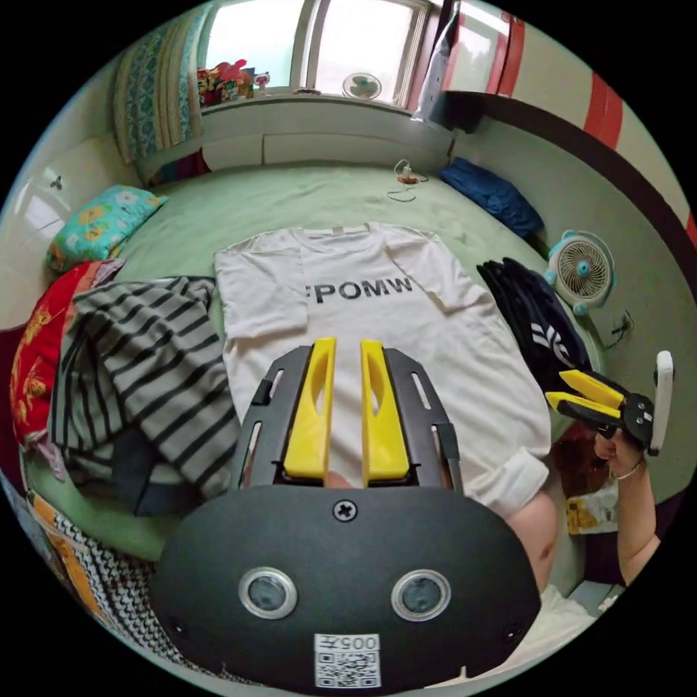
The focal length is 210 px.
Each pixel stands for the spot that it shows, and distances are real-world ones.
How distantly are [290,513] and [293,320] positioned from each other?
1.025 ft

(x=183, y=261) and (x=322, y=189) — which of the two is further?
(x=322, y=189)

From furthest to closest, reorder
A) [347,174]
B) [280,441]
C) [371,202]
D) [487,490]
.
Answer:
[347,174] → [371,202] → [487,490] → [280,441]

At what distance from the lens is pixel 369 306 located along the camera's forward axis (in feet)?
1.23

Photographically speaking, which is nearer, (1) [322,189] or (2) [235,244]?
(2) [235,244]

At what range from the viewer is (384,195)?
726mm

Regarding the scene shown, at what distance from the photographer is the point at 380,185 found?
80.9 cm

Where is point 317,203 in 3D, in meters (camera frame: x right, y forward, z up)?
(-0.104, 0.606, 0.487)

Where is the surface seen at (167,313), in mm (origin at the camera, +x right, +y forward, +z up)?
(-278, 247, 56)

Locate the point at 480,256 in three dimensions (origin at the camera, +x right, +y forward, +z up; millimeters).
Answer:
(419, 552, 295)

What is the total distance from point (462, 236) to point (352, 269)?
489mm

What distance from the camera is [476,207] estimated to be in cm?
88.1

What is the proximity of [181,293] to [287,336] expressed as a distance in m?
0.20

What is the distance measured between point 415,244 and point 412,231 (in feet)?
0.24

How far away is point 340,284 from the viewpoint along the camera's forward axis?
392mm

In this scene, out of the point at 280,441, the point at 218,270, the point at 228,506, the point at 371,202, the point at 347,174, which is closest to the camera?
the point at 228,506

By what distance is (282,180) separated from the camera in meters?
0.74

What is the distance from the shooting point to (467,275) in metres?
0.44

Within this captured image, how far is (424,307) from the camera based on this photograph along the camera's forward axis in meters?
0.39

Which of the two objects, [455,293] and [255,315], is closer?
[255,315]

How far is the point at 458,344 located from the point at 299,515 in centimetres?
37.9

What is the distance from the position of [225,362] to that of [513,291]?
59.8cm

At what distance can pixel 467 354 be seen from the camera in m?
0.34
